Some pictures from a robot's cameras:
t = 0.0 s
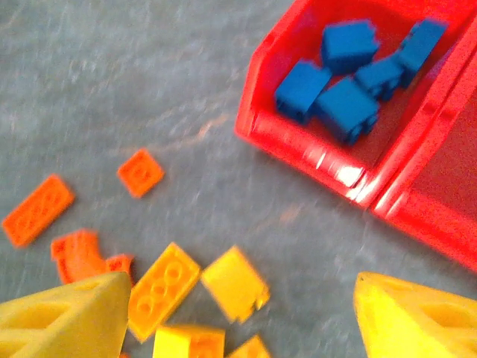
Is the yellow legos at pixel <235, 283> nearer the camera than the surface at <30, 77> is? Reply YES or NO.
YES.
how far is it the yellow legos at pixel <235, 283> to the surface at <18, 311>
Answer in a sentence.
The real-world distance between the yellow legos at pixel <235, 283> and the surface at <18, 311> is approximately 15.0 centimeters.
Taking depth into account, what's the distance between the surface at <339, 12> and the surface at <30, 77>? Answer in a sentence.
The direct distance between the surface at <339, 12> and the surface at <30, 77> works out to 34.9 centimeters.
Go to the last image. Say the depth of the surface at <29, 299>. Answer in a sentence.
Relative to the camera, the surface at <29, 299> sits at a depth of 7.2 centimeters.
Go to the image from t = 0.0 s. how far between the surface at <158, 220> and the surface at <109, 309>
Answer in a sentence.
The surface at <158, 220> and the surface at <109, 309> sit about 18.4 centimeters from each other.
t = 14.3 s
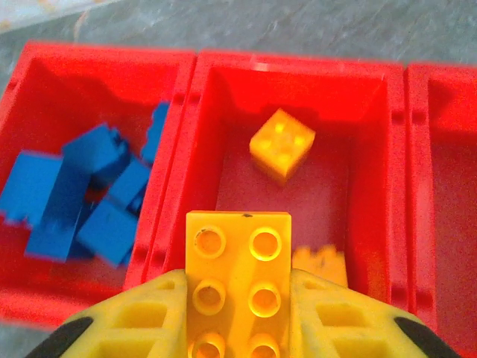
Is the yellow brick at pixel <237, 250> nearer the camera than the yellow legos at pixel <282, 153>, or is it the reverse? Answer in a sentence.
Weighing the yellow brick at pixel <237, 250> against the yellow legos at pixel <282, 153> for camera distance, the nearer is the yellow brick.
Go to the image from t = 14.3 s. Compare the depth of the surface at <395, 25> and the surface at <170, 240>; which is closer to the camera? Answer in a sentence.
Between the surface at <170, 240> and the surface at <395, 25>, the nearer to the camera turns out to be the surface at <170, 240>.
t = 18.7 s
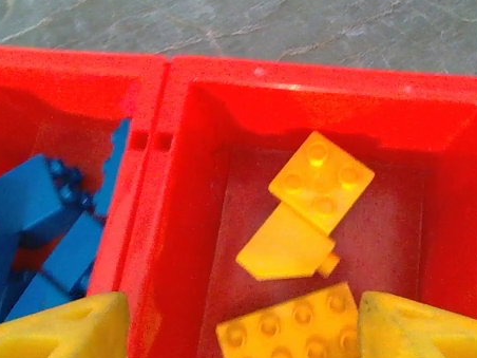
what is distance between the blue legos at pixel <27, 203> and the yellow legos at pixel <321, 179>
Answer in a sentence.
The distance separating the blue legos at pixel <27, 203> and the yellow legos at pixel <321, 179> is roughly 14.0 centimeters.
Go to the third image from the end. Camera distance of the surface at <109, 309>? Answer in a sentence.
From where the picture was taken, the surface at <109, 309> is about 8.0 centimeters away.
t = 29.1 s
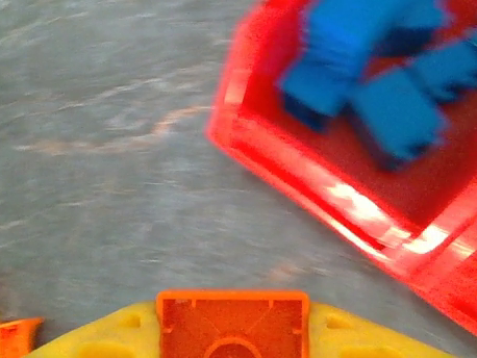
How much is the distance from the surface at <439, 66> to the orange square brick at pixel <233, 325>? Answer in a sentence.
Between the surface at <439, 66> and the orange square brick at pixel <233, 325>, the distance is 17.7 centimeters.
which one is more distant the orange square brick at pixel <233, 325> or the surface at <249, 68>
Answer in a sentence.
Of the orange square brick at pixel <233, 325> and the surface at <249, 68>, the one with the larger depth is the surface at <249, 68>.
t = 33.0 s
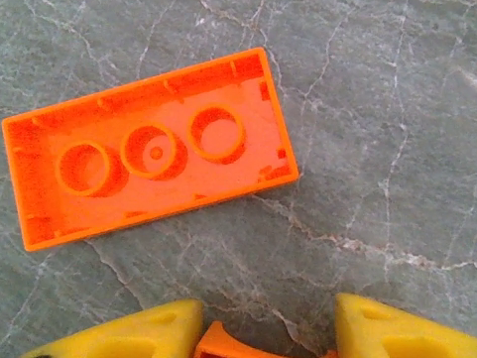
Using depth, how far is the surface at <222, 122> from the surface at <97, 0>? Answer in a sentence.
distance from the surface at <222, 122> to the surface at <97, 0> is roughly 5.2 centimeters
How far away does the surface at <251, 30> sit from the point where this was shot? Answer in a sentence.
Relative to the camera, the surface at <251, 30> sits at a depth of 10.4 centimeters.
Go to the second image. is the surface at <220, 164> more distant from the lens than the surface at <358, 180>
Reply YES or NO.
YES.
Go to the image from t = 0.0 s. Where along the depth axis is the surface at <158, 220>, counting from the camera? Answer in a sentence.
Relative to the camera, the surface at <158, 220> sits at a depth of 26.0 centimeters.
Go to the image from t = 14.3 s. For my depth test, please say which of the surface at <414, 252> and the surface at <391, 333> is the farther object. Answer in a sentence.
Of the surface at <414, 252> and the surface at <391, 333>, the one farther from the camera is the surface at <414, 252>.
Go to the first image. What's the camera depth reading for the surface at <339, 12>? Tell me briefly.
The surface at <339, 12> sits 26.4 centimeters from the camera.
